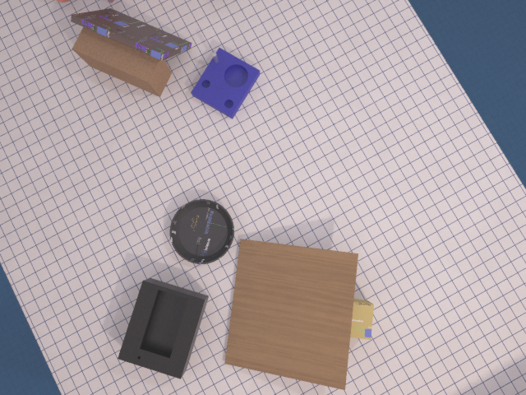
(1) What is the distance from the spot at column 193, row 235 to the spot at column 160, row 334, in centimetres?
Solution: 14.4 cm
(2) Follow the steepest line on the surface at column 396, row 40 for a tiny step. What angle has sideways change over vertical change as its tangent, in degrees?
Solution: 90 deg
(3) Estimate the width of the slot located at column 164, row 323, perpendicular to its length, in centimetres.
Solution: 4.3 cm
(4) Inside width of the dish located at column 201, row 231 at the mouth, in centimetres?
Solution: 8.8 cm
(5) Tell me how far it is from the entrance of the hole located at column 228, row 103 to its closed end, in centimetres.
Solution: 0.9 cm
